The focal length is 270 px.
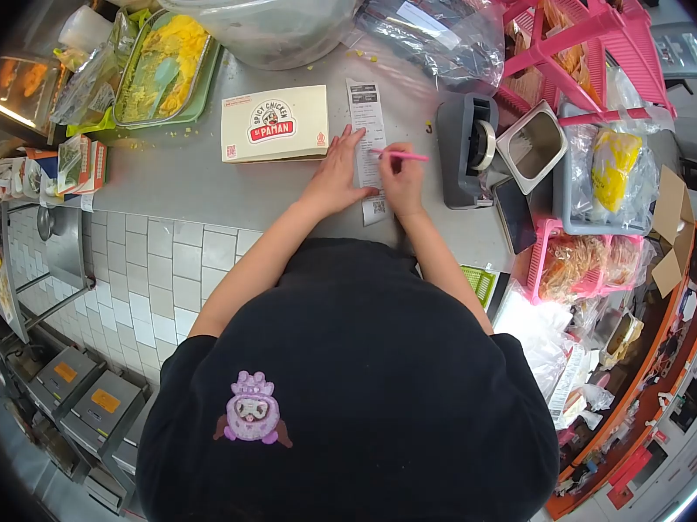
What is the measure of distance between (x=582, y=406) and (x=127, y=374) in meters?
2.503

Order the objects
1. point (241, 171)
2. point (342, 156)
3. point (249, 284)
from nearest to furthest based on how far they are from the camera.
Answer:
point (249, 284) → point (342, 156) → point (241, 171)

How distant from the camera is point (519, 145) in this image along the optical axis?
430 mm

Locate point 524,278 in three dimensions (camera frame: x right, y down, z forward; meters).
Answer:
(0.416, 0.042, 0.533)

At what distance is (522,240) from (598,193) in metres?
0.230

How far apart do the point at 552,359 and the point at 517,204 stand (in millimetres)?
392

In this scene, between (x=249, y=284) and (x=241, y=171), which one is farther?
(x=241, y=171)

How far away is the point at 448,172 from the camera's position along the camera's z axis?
1.432 ft

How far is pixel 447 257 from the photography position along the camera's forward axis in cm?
40.3

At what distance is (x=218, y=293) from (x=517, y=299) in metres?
0.577

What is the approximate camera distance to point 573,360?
0.476m

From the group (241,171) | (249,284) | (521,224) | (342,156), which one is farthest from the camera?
(521,224)

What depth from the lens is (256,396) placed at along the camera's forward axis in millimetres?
154

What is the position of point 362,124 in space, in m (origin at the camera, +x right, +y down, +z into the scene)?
(0.023, -0.238, 0.421)

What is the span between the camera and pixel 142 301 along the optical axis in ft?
4.075

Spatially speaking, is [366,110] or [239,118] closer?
[239,118]

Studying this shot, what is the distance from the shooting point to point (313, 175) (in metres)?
0.435

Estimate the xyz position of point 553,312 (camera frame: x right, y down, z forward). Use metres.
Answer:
(0.530, 0.134, 0.534)

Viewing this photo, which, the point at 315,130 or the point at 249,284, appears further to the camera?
the point at 315,130

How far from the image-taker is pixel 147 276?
47.69 inches

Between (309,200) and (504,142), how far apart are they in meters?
0.329

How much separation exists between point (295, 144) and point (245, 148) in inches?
3.12

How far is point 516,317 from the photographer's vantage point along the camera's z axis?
1.679 ft
